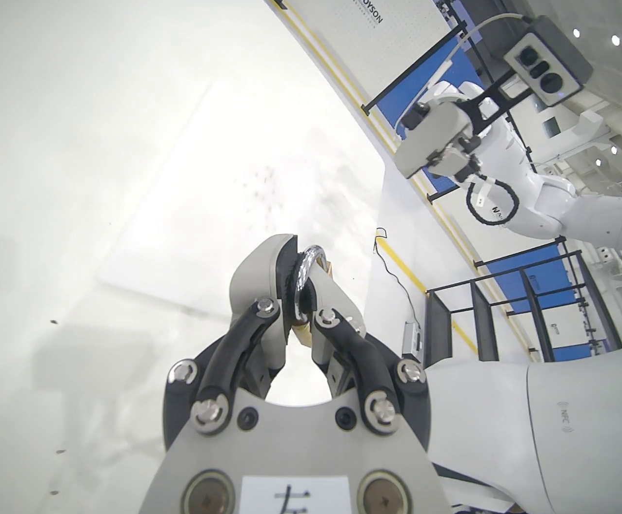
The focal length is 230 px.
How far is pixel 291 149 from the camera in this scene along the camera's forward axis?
1.231 feet

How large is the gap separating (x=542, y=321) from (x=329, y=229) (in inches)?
85.53

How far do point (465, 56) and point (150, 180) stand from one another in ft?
10.74

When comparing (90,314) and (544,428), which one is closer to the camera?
(90,314)

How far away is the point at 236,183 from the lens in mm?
276

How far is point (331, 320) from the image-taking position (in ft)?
0.30

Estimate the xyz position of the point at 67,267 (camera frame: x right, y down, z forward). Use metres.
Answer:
(-0.171, 0.007, 0.148)

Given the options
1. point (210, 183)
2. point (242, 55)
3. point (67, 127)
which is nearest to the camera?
point (67, 127)

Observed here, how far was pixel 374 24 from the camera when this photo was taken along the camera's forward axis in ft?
7.35

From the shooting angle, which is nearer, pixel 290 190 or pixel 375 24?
pixel 290 190

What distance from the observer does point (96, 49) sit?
200 millimetres

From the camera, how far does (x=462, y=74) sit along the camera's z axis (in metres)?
2.33

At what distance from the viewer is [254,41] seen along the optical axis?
40.5cm

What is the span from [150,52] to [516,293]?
232.26 inches

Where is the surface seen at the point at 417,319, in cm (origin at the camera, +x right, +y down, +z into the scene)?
(92.7, 54.6, 204.0)

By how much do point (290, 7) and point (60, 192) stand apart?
337.2cm

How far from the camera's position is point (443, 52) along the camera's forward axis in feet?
7.44
